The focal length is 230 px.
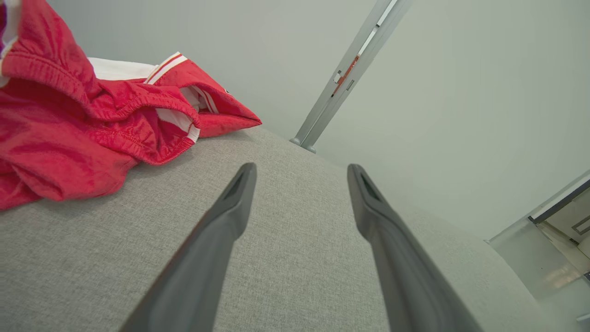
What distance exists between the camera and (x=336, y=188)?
1.313 feet

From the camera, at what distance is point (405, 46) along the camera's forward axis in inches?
24.59

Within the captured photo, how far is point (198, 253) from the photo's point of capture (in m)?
0.06

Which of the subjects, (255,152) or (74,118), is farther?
(255,152)

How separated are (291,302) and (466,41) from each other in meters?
0.78

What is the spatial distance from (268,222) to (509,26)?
830 mm

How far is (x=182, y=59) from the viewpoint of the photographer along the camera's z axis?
323mm

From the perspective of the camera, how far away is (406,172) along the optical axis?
2.742 feet

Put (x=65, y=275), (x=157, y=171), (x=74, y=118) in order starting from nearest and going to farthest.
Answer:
(x=65, y=275) < (x=74, y=118) < (x=157, y=171)

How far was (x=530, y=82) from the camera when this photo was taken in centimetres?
65.4

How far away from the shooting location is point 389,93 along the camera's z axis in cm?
69.2

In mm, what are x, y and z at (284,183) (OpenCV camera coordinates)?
(-16, 39, 337)

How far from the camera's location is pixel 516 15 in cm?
57.5

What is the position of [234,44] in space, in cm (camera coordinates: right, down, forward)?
(-17.4, -32.7, 64.5)

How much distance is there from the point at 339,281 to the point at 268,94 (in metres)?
0.59

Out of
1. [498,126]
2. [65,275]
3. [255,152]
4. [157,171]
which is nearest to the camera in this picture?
[65,275]

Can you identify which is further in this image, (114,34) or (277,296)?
(114,34)

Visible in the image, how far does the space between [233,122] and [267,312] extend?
0.25m

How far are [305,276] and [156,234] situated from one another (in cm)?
15.1

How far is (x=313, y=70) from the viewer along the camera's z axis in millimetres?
672

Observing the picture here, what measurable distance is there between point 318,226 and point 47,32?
313 mm

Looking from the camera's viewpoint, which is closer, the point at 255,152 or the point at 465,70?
the point at 255,152

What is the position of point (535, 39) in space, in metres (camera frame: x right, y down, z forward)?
(0.688, -0.337, 0.600)
